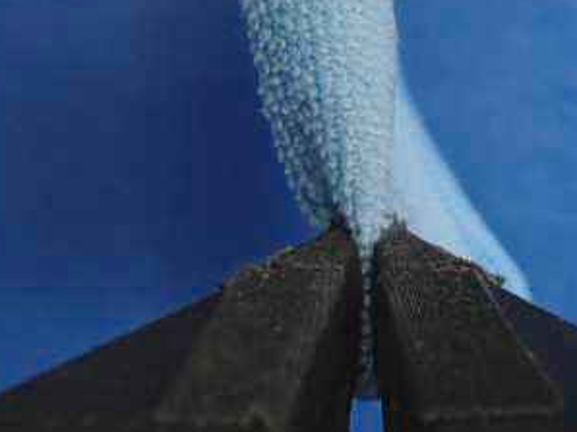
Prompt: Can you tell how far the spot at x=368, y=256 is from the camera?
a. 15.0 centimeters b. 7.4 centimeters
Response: a. 15.0 centimeters

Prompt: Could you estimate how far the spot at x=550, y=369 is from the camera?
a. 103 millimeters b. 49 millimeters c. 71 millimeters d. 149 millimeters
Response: a. 103 millimeters

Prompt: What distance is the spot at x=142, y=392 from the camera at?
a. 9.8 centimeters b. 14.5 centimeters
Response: a. 9.8 centimeters

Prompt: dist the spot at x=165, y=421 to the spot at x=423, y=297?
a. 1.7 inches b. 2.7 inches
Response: a. 1.7 inches

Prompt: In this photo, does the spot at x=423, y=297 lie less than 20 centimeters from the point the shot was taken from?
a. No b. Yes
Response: b. Yes

